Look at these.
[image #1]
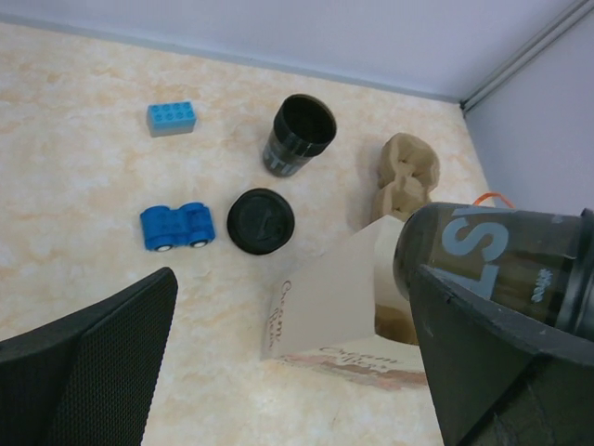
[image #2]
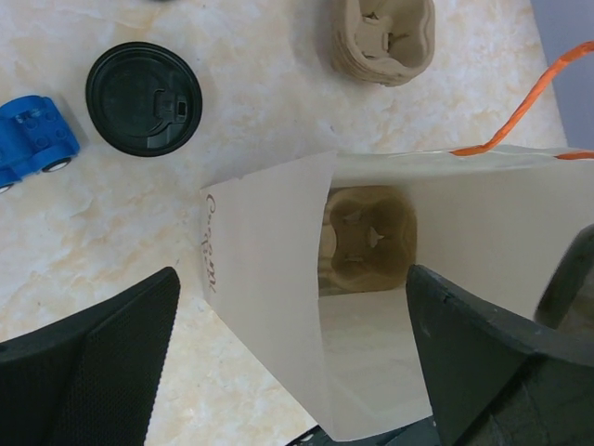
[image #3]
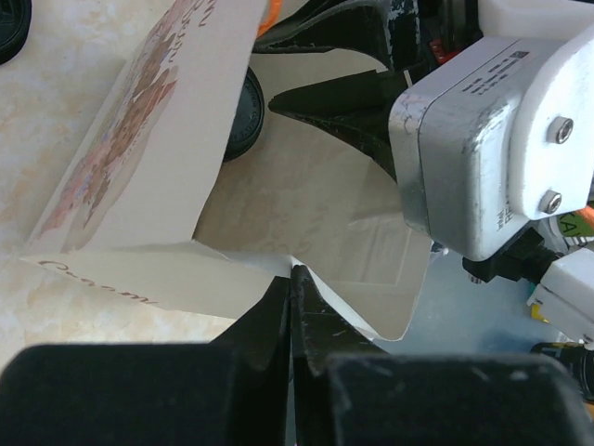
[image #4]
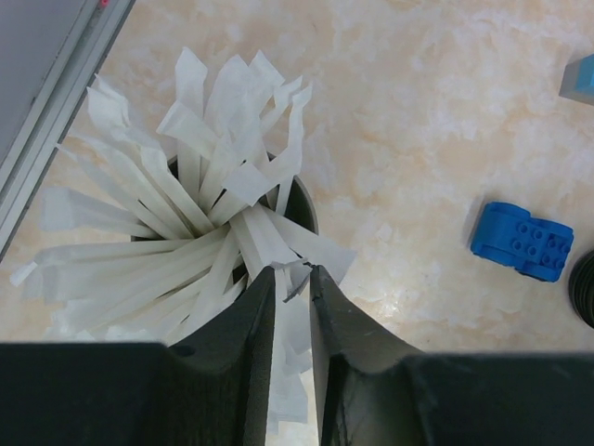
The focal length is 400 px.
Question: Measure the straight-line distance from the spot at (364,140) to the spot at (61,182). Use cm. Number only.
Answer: 28.0

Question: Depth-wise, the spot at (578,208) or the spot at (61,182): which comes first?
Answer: spot at (61,182)

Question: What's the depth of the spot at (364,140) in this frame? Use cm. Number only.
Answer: 38.4

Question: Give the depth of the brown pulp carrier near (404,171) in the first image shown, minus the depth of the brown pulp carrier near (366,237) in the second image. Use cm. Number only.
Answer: 29.9

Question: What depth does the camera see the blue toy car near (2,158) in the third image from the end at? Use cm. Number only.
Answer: 30.3

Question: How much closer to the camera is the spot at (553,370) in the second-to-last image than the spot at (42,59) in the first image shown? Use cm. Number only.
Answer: 54.8

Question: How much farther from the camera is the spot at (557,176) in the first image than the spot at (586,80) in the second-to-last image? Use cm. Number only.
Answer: 73.9

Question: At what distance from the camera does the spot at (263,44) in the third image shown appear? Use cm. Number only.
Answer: 20.2

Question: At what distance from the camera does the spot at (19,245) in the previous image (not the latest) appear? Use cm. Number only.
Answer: 32.2

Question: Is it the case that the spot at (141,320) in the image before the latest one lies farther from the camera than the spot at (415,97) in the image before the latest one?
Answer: Yes

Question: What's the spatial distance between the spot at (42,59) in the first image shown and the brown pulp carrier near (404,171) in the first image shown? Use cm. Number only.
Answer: 61.4

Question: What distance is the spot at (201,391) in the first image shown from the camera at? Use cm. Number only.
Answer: 49.5

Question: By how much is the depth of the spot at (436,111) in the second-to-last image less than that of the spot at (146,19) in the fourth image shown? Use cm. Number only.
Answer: 27.0

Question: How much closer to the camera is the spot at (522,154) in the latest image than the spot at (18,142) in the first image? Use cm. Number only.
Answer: 11.8

